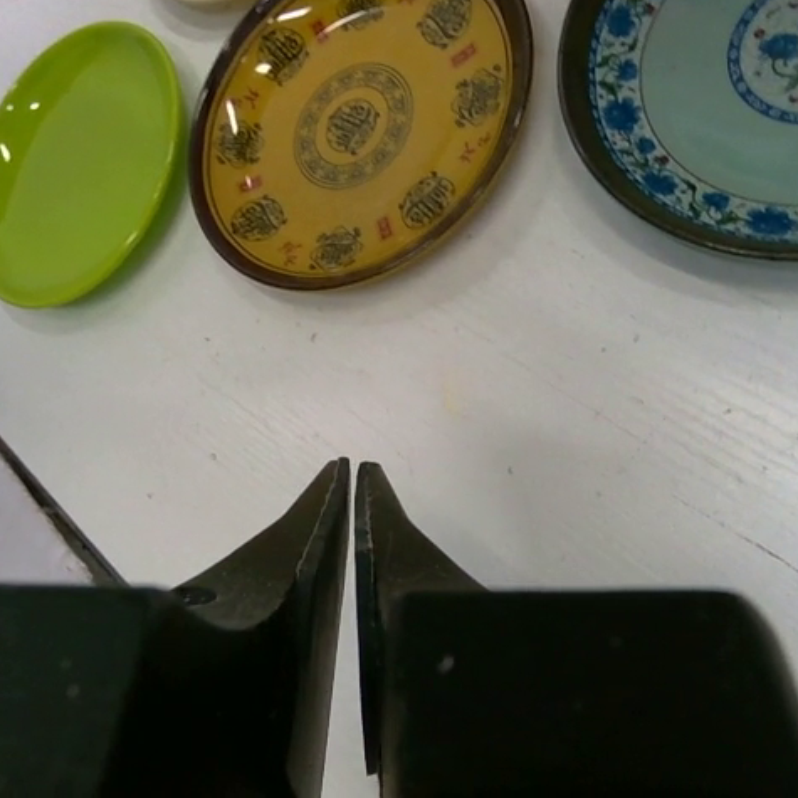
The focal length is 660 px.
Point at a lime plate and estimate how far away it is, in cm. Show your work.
Pixel: (79, 150)
Endpoints: (7, 299), (142, 29)
Size in the image = sqrt((142 - 7)**2 + (299 - 29)**2) = 302 px
Physical size ~ 15.0 cm
Distance = focal length * physical size / size in the image = 660 * 15.0 / 302 = 32.8 cm
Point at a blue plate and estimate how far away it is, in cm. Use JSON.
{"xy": [746, 118], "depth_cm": 20.0}
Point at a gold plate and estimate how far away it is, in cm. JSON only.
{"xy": [358, 116], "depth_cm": 26.7}
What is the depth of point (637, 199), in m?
0.20
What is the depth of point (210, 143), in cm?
29.0
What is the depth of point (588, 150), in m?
0.21
